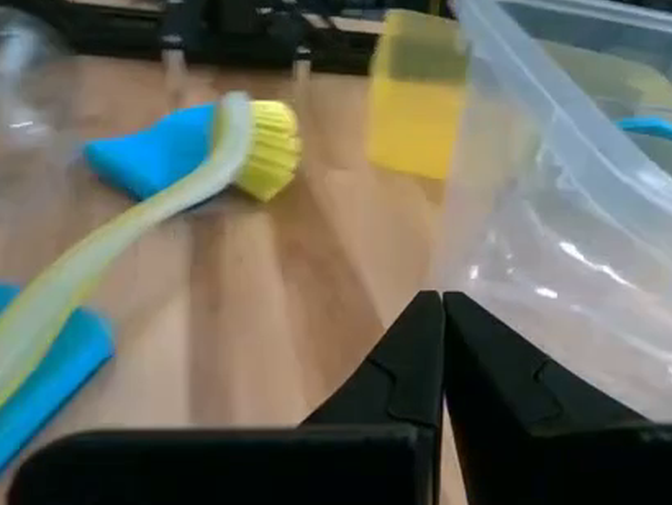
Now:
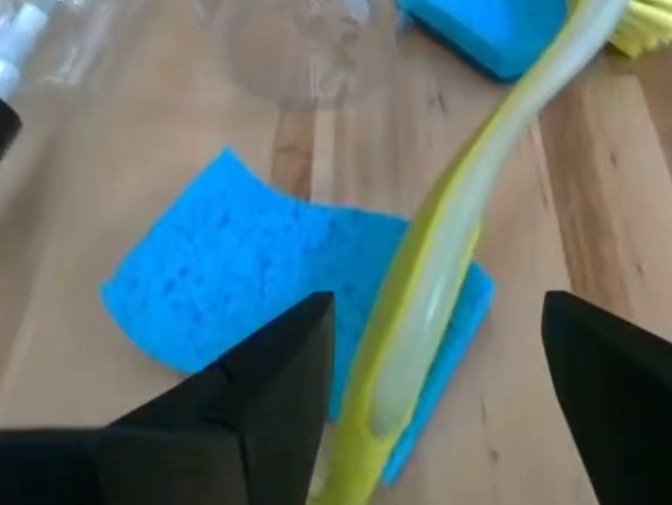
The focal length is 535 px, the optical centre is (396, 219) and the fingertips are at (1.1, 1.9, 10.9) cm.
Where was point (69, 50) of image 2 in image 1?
out of view
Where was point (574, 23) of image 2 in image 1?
[203, 168]
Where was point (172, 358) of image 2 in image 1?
out of view
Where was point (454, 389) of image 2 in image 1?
[69, 410]
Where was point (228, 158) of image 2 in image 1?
out of view
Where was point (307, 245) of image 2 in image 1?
out of view
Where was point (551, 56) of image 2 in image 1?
[182, 185]
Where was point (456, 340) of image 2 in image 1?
[69, 363]
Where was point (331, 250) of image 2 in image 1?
out of view
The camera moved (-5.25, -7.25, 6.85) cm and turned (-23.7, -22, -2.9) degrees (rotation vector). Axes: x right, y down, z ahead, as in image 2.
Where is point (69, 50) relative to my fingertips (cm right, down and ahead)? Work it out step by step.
Match in image 1: out of view, so can't triangulate
Depth by eye ~ 20.9 cm
Right of the camera ~ -12.9 cm
Down from the camera ~ -6.7 cm
Offset = (right, down, depth) - fingertips = (-12.9, -6.7, 20.9) - (1.1, 1.9, 10.9) = (-14.0, -8.6, 10.0) cm
Between the fingers? no
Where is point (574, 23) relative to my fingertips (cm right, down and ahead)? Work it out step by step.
Match in image 1: (203, 168)
Lens distortion: small
Without the rotation = (203, 168) rotated by (23.7, 22, 2.9) degrees = (417, -76)
Parallax in x = 417 - 574 = -157 px
Pixels from centre = 417 - 396 = 21 px
Depth = (focal length * move right - pixels from centre * move ahead) / parallax = (535 * (-5.25) - 21 * 6.85) / (-157) = (-2808.75 - 143.85) / (-157) = -2952.6 / (-157) = 18.8 cm
Right of the camera = (x - centre x) * depth / focal length = (574 - 396) * 18.8 / 535 = 6.3 cm
Down from the camera = (y - centre y) * depth / focal length = (23 - 219) * 18.8 / 535 = -6.9 cm
Offset = (right, down, depth) - fingertips = (6.3, -6.9, 18.8) - (1.1, 1.9, 10.9) = (5.2, -8.8, 7.9) cm
Between the fingers? no
